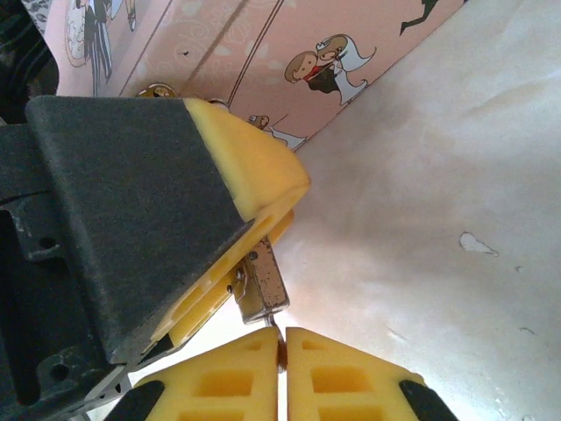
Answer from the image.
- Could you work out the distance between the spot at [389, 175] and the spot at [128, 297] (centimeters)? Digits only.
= 10.6
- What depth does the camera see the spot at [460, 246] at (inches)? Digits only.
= 4.5
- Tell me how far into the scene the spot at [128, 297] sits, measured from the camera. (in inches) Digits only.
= 2.5
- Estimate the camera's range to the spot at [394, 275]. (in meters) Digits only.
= 0.129
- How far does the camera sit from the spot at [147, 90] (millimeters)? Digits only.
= 111
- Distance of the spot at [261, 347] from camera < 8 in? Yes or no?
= Yes
